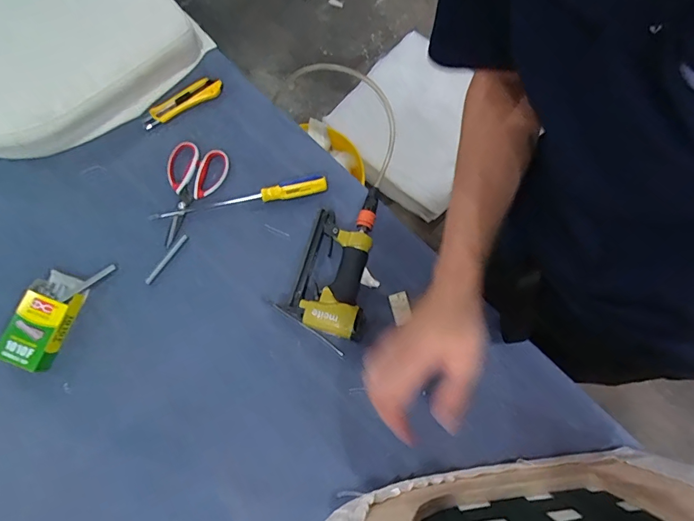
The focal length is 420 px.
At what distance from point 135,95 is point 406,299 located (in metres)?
0.652

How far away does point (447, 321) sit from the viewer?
40.5 centimetres

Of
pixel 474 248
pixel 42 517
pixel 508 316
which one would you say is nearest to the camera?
pixel 474 248

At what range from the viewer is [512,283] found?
49.9 centimetres

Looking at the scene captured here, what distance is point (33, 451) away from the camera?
0.642 m

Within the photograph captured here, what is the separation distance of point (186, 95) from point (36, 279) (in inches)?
16.72

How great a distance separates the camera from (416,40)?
1623mm

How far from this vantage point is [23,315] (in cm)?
66.4

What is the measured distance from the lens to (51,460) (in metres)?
0.639

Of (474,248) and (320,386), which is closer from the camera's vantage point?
(474,248)

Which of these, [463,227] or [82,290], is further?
[82,290]

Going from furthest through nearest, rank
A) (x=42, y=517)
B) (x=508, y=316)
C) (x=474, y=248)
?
(x=42, y=517) → (x=508, y=316) → (x=474, y=248)

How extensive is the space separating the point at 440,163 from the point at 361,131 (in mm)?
315

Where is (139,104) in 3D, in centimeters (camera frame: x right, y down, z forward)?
(-41.9, -31.6, 84.2)

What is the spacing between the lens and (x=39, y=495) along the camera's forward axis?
24.85 inches

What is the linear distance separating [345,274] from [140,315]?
34.8cm

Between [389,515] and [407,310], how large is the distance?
11.81 inches

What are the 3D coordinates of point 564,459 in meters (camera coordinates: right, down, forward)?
(0.315, 0.287, 0.610)

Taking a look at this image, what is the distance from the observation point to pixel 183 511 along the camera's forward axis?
0.626m

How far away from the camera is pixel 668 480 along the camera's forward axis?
1.496 ft

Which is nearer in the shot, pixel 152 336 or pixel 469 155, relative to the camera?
pixel 469 155

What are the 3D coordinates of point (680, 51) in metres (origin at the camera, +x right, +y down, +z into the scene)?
(0.143, -0.090, 0.183)

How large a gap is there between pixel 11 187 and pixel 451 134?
1.324 m
